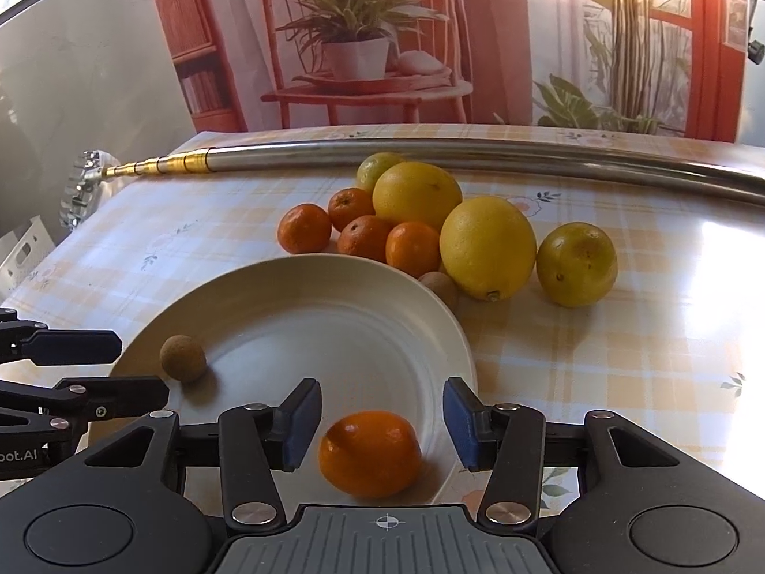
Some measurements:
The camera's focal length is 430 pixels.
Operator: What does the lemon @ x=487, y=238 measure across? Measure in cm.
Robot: 5.1 cm
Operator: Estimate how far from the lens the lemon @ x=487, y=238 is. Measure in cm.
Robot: 21.7 cm
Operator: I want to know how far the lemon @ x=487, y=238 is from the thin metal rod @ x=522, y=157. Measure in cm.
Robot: 16.0 cm
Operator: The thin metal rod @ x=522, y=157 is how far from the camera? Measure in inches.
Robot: 13.3 in
